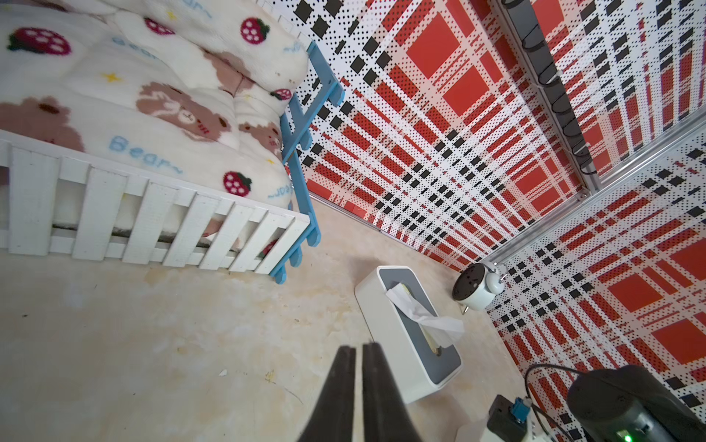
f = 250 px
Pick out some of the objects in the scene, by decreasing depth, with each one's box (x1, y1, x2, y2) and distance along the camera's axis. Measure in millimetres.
white tissue box: [354, 266, 463, 403], 335 mm
bear print blanket: [42, 0, 308, 100], 313 mm
white wooden crib: [0, 130, 310, 274], 248 mm
bear print blanket: [0, 1, 296, 225], 224 mm

